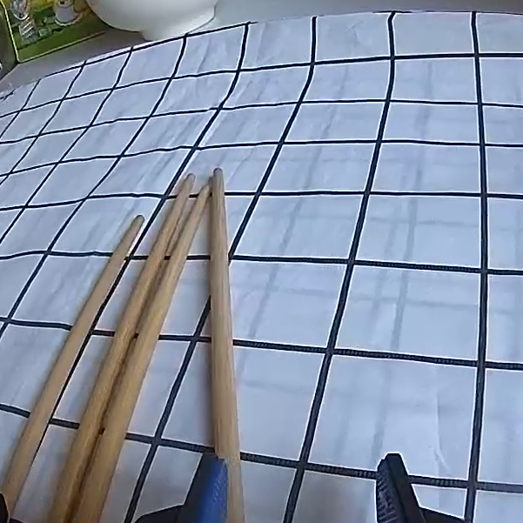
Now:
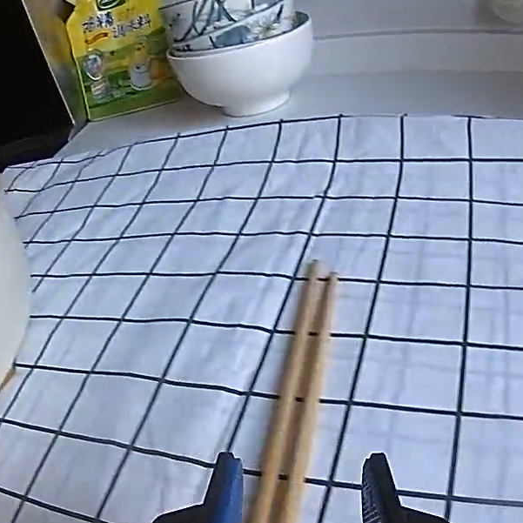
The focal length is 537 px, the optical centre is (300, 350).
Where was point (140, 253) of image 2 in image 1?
[22, 187]
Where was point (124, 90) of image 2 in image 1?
[49, 27]
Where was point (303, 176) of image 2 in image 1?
[201, 89]
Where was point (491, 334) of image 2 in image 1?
[388, 249]
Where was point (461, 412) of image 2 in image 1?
[333, 348]
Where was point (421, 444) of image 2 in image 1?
[274, 390]
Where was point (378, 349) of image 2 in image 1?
[240, 272]
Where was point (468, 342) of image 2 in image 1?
[356, 259]
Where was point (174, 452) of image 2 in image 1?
[4, 401]
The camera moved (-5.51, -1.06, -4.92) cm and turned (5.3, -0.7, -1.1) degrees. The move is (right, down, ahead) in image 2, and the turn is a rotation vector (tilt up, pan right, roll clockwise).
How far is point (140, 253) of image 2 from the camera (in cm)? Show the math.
Match in image 1: (22, 187)
Lens distortion: too large to triangulate
Depth ≈ 33.6 cm
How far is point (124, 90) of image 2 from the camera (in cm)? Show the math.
Match in image 1: (49, 27)
Lens distortion: too large to triangulate
Depth ≈ 52.2 cm
